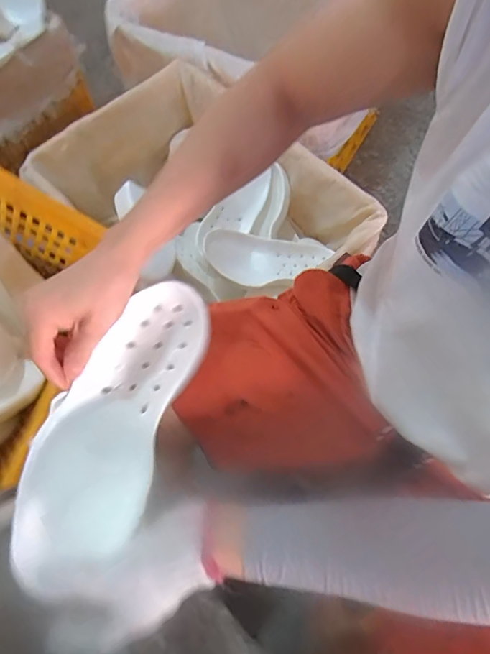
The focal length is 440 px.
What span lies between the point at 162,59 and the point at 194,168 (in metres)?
1.11

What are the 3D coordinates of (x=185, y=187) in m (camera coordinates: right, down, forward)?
(-0.055, -0.129, 0.402)

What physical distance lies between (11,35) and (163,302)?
1.11 m

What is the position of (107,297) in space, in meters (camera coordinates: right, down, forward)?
(-0.117, -0.025, 0.370)

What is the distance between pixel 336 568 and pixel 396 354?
7.41 inches

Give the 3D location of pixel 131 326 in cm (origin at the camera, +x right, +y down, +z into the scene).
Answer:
(-11.6, 0.0, 44.7)

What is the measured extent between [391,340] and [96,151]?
2.998ft

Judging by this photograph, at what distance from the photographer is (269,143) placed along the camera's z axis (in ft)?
1.43

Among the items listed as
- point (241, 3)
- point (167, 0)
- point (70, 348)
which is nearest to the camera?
point (70, 348)

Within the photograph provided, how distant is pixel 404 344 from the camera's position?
0.39 metres

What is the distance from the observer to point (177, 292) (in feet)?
1.45

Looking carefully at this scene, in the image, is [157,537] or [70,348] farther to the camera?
[70,348]

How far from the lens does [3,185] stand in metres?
0.62

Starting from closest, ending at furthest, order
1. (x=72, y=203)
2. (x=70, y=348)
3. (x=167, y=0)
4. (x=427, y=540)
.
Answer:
(x=427, y=540) → (x=70, y=348) → (x=72, y=203) → (x=167, y=0)

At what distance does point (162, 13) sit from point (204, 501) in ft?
4.42

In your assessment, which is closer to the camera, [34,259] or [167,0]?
[34,259]

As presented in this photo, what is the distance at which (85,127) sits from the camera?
99.7 centimetres

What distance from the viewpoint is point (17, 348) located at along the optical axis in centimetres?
73.6

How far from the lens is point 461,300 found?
32.5 cm

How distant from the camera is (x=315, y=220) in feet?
3.35

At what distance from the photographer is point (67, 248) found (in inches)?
29.02

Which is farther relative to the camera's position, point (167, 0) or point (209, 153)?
point (167, 0)

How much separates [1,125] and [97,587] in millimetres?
1192
